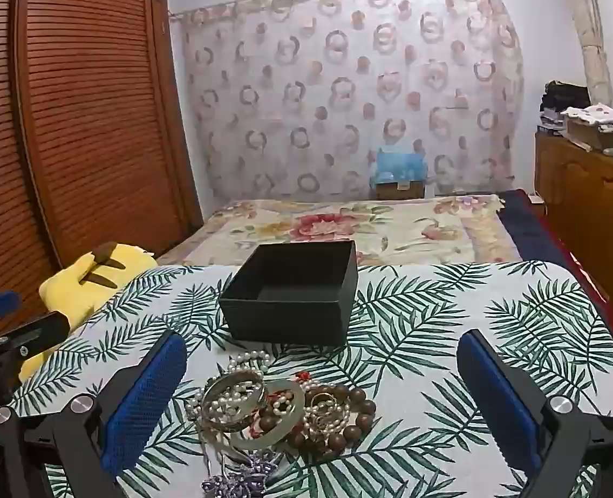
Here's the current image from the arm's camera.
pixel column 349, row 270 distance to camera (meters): 0.36
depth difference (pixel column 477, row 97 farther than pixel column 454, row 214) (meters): 0.49
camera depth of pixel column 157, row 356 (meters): 0.10
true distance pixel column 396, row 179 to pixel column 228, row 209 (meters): 1.05
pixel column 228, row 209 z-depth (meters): 1.60
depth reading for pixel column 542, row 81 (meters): 1.58
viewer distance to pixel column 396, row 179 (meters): 2.00
